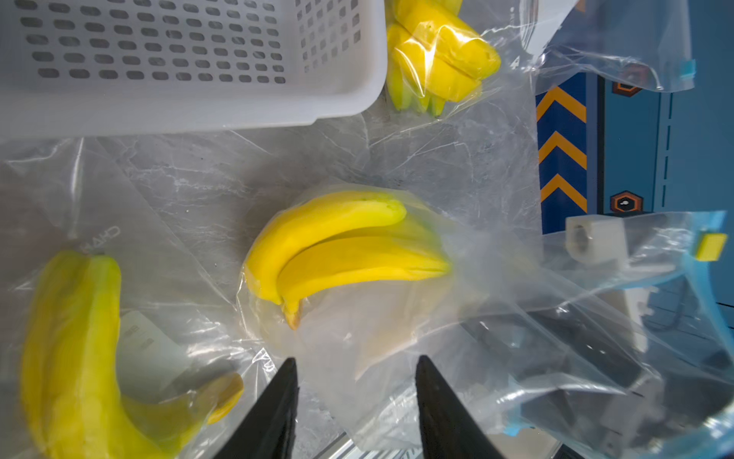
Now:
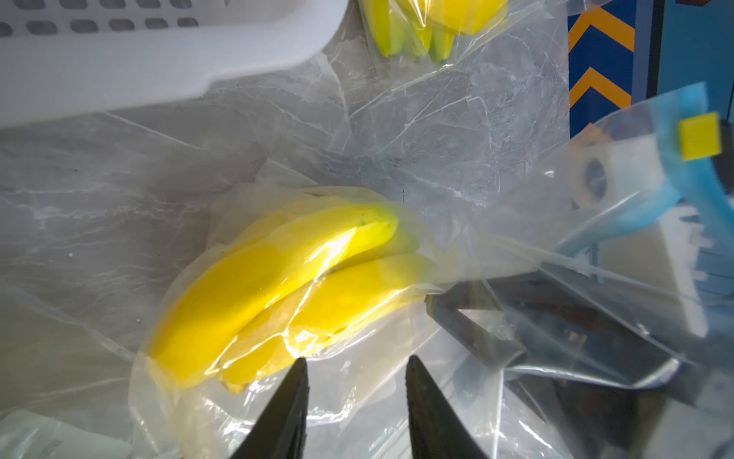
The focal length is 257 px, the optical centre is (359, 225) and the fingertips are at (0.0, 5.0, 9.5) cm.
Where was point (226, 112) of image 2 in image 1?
[291, 134]
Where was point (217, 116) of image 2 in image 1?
[285, 136]
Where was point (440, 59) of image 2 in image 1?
[434, 115]
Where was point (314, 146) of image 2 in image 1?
[344, 163]
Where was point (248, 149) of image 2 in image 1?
[301, 159]
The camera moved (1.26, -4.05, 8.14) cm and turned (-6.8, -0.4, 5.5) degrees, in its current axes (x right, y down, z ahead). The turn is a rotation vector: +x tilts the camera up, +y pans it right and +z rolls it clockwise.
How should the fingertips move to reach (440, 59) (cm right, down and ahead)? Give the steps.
Match in image 1: (434, 115)
Lens distortion: small, but non-square pixels can throw off triangulation
Estimated depth ~ 22.1 cm
Right of the camera ~ 7.0 cm
Down from the camera ~ -13.4 cm
Offset = (right, down, depth) - fingertips = (7.0, -13.4, 22.1) - (0.0, 5.0, 9.5) = (7.0, -18.4, 12.6) cm
Would closing now pinch that exact spot? no
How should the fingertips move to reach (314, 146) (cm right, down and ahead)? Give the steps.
Match in image 1: (344, 163)
Lens distortion: small
Without the rotation = (344, 163) rotated by (6.8, 0.4, -5.5) degrees = (338, 131)
Shift in x = 338 - 314 = 24 px
Pixels from centre = 338 - 359 = -21 px
Depth = (focal length * move right - pixels from centre * move ahead) / shift = (257 * 1.26 - (-21) * 8.14) / 24 = (323.82 - (-170.94)) / 24 = 494.76 / 24 = 20.6 cm
Right of the camera ~ -3.6 cm
Down from the camera ~ -5.9 cm
Offset = (right, down, depth) - fingertips = (-3.6, -5.9, 20.6) - (0.0, 5.0, 9.5) = (-3.6, -10.9, 11.1) cm
Would closing now pinch that exact spot? no
